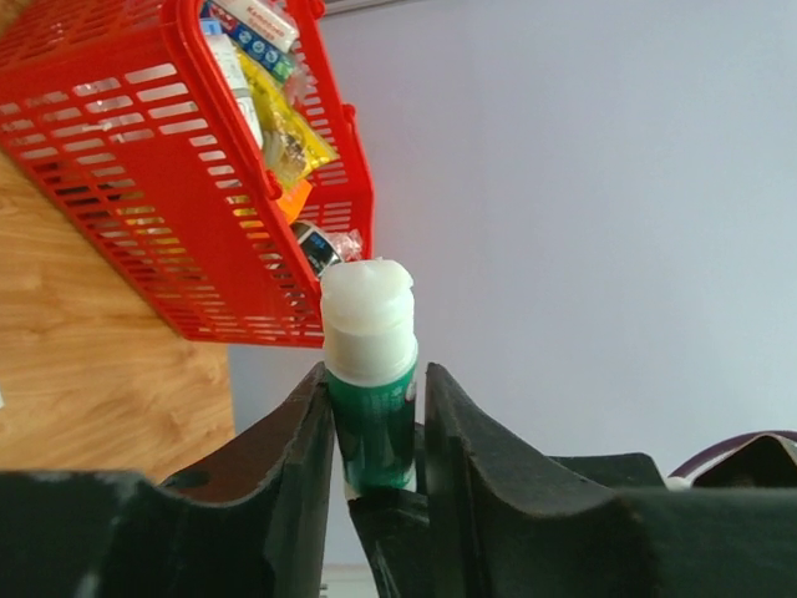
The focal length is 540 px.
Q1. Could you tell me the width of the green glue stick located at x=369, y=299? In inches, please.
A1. 0.8

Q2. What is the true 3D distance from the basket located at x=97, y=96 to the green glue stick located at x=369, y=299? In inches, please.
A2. 15.5

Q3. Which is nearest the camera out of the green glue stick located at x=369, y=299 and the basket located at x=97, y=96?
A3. green glue stick

